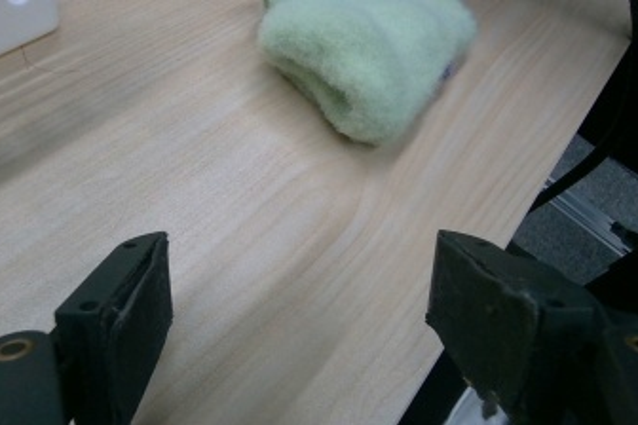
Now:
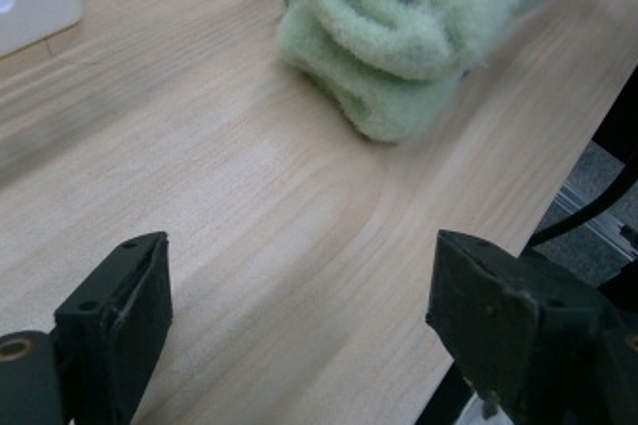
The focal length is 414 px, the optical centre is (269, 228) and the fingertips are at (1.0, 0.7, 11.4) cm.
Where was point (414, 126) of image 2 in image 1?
[395, 125]
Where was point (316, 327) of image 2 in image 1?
[295, 333]
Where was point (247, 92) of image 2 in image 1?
[226, 97]
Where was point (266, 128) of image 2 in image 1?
[245, 134]
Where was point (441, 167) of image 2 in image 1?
[422, 169]
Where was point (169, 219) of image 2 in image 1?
[147, 226]
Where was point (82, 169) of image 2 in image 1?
[58, 178]
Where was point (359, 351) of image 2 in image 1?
[338, 358]
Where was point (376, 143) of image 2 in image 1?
[357, 144]
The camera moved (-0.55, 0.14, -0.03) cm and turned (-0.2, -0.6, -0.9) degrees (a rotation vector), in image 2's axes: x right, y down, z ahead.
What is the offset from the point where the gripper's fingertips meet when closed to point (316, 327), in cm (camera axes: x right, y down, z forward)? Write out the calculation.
Match in image 1: (295, 333)
Lens distortion: small
Without the rotation = (295, 333) rotated by (0.2, 0.6, 0.9) degrees = (298, 332)
Shift in x = 298 - 316 = -18 px
Pixels from centre = 298 - 269 = 29 px
Depth = (focal length * move right - pixels from centre * move ahead) / shift = (414 * (-0.55) - 29 * (-0.03)) / (-18) = (-227.7 - (-0.87)) / (-18) = -226.83 / (-18) = 12.6 cm
Right of the camera = (x - centre x) * depth / focal length = (316 - 269) * 12.6 / 414 = 1.4 cm
Down from the camera = (y - centre y) * depth / focal length = (327 - 228) * 12.6 / 414 = 3.0 cm
Offset = (right, down, depth) - fingertips = (1.4, 3.0, 12.6) - (1.0, 0.7, 11.4) = (0.4, 2.3, 1.2) cm
Between the fingers? no
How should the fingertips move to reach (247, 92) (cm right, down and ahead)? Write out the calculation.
Match in image 1: (226, 97)
Lens distortion: small
Without the rotation = (226, 97) rotated by (0.2, 0.6, 0.9) degrees = (232, 95)
Shift in x = 232 - 247 = -15 px
Pixels from centre = 232 - 269 = -37 px
Depth = (focal length * move right - pixels from centre * move ahead) / shift = (414 * (-0.55) - (-37) * (-0.03)) / (-15) = (-227.7 - 1.11) / (-15) = -228.81 / (-15) = 15.3 cm
Right of the camera = (x - centre x) * depth / focal length = (247 - 269) * 15.3 / 414 = -0.8 cm
Down from the camera = (y - centre y) * depth / focal length = (92 - 228) * 15.3 / 414 = -5.0 cm
Offset = (right, down, depth) - fingertips = (-0.8, -5.0, 15.3) - (1.0, 0.7, 11.4) = (-1.8, -5.7, 3.9) cm
Between the fingers? no
